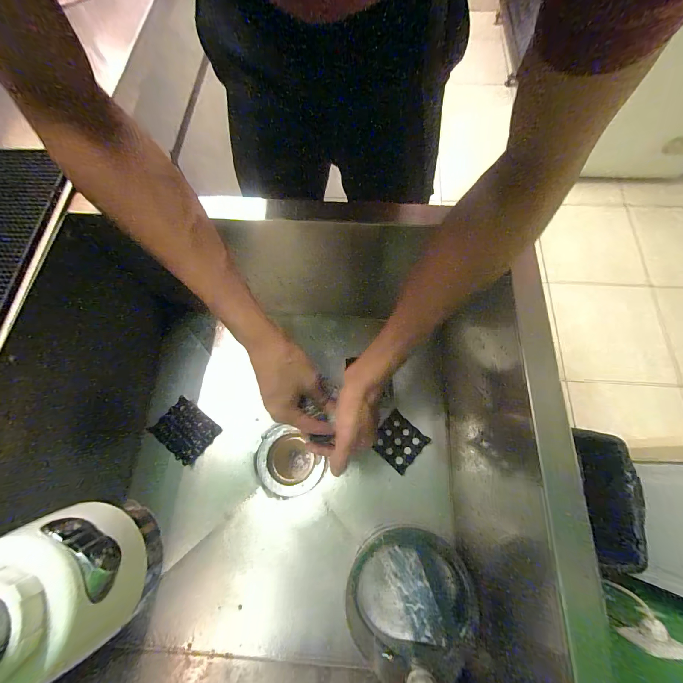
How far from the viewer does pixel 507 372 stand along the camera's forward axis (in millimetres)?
493

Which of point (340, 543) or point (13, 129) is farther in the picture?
point (13, 129)

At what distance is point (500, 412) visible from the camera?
0.49 metres

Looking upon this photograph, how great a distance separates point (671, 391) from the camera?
1.18 meters

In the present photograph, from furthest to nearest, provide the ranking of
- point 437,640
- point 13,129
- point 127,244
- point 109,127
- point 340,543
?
point 13,129 → point 340,543 → point 127,244 → point 437,640 → point 109,127

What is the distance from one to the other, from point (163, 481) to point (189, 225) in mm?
388

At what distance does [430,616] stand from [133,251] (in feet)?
2.02

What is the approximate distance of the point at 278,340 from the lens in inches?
13.77

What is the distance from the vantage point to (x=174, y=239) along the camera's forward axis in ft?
1.06

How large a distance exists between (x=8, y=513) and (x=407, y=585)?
0.44 metres

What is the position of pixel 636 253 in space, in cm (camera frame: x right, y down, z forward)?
(123.7, -37.0, 135.2)

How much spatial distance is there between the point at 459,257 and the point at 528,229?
0.07m

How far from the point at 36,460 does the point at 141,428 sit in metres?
0.13

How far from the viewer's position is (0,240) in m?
0.51

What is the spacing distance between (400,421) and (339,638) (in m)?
0.31

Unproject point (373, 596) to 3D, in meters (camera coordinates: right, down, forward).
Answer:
(0.040, 0.323, 0.407)

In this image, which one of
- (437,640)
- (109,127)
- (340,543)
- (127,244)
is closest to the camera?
(109,127)

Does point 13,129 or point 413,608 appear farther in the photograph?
point 13,129

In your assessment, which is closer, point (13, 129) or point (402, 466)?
point (402, 466)

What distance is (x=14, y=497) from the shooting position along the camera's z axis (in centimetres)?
33.3

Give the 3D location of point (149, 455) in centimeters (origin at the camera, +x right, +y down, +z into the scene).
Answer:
(-28.7, 17.0, 48.2)

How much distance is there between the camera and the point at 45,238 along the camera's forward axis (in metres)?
0.36

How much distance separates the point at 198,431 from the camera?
20.18 inches
